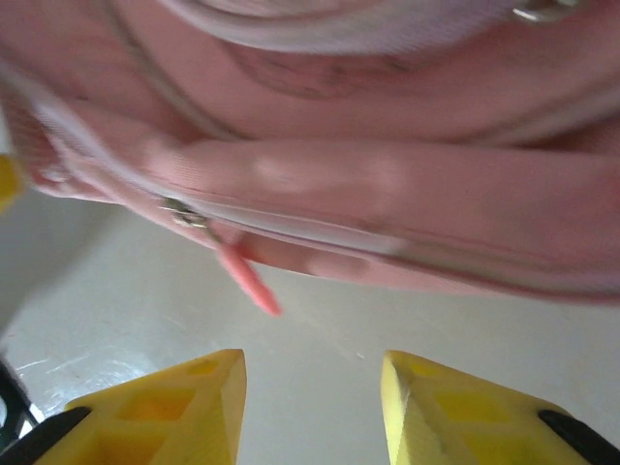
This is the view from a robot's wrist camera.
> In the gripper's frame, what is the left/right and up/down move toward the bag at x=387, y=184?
0.018 m to the right, 0.041 m up
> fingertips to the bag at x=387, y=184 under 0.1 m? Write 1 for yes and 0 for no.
1
